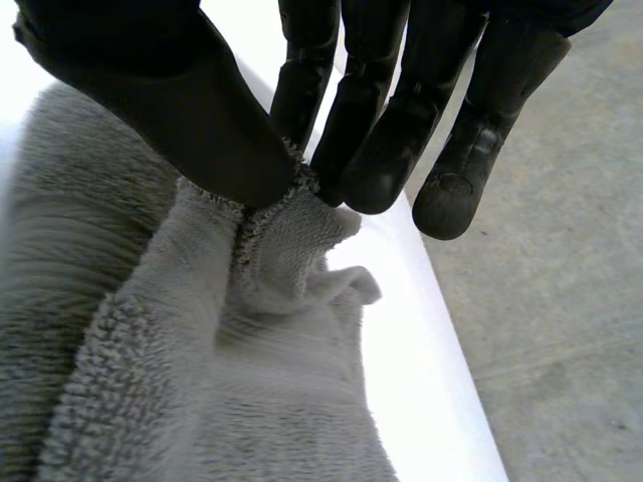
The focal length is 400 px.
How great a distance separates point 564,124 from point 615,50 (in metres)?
0.140

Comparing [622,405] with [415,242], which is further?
[415,242]

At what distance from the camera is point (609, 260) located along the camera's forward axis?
1.789ft

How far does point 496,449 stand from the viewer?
548mm

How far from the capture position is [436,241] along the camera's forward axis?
2.291ft

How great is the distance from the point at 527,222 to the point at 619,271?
5.42 inches

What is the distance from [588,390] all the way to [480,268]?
0.709 ft

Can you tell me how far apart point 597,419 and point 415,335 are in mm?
263

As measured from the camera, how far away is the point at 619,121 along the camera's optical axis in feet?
1.948

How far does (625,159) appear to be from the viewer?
573mm

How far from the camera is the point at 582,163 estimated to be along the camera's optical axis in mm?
605

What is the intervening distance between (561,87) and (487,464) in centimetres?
59.8

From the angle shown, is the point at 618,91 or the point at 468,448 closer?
the point at 468,448

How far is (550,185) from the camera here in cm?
62.2

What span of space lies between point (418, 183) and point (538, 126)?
22.0cm

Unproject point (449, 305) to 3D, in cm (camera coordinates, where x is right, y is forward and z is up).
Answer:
(21.6, 64.9, -11.2)

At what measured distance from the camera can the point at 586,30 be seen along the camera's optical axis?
669 mm

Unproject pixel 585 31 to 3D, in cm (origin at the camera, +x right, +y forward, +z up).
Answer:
(45.6, 66.9, 35.2)

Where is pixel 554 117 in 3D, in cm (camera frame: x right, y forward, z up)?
(39.2, 65.2, 19.9)

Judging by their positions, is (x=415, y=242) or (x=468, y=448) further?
(x=415, y=242)

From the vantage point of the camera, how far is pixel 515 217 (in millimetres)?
636
